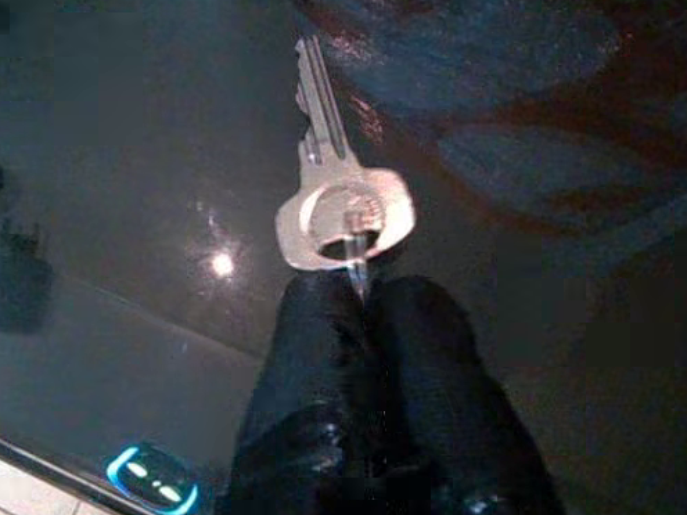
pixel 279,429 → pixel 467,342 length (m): 0.033
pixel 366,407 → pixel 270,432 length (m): 0.011
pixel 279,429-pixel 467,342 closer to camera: pixel 279,429
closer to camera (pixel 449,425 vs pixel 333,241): pixel 449,425
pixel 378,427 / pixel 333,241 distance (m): 0.042
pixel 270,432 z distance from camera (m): 0.063
